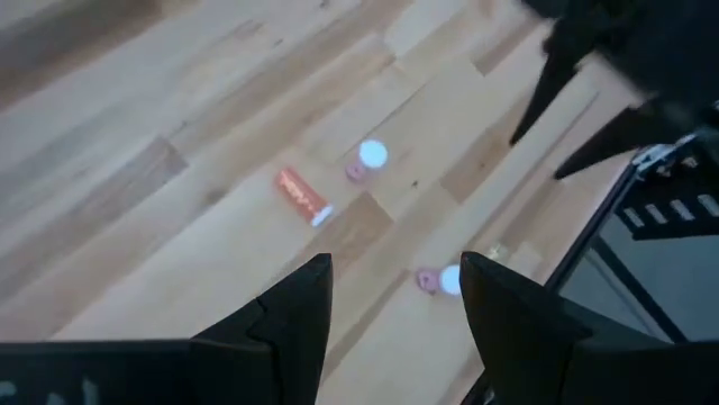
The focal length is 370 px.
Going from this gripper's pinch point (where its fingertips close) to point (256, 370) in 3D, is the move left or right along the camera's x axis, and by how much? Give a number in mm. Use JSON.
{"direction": "left", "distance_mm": 25}

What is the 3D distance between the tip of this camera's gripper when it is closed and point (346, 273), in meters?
0.267

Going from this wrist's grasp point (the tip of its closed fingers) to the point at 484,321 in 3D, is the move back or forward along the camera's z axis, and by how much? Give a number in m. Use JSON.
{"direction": "back", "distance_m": 0.021}

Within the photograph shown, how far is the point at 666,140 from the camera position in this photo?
0.234 meters

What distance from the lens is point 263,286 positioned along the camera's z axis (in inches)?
13.60

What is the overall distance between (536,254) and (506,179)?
99 mm

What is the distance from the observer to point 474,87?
461 millimetres

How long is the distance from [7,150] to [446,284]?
397mm

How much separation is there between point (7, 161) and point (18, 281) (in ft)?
0.334

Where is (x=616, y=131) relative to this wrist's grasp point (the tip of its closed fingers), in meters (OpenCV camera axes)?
(0.167, -0.072, 0.143)

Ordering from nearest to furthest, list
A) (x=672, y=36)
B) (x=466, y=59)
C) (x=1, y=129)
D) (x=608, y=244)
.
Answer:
1. (x=672, y=36)
2. (x=1, y=129)
3. (x=466, y=59)
4. (x=608, y=244)

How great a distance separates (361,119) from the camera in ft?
1.334

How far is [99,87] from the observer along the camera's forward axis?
33.4 cm

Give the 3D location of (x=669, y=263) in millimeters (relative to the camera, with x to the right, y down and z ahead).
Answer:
(1359, 256, 1599)

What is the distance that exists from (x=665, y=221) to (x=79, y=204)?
86.0 centimetres

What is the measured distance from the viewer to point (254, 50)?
0.385m

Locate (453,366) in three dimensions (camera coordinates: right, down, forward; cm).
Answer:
(9.6, 17.0, 38.5)

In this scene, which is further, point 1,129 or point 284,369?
point 1,129

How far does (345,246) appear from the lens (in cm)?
37.5

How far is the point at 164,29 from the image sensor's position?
36.1 cm

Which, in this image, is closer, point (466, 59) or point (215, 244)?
point (215, 244)

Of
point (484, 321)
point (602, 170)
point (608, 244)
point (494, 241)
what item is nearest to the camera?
point (484, 321)

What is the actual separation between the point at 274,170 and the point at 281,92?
8.6 cm

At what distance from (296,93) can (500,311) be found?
1.168 feet

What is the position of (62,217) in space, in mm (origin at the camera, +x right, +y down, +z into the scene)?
(-258, 10, 309)

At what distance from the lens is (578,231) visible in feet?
1.532

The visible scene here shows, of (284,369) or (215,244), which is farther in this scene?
(215,244)
